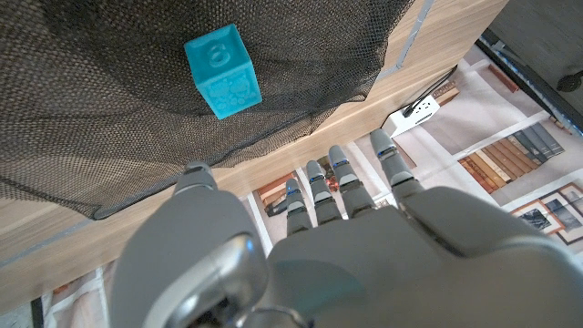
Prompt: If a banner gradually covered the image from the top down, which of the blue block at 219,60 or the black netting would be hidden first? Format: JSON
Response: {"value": "the blue block"}

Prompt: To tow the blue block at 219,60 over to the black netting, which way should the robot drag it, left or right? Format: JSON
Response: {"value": "left"}

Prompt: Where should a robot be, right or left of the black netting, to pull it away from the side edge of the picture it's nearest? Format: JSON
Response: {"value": "right"}

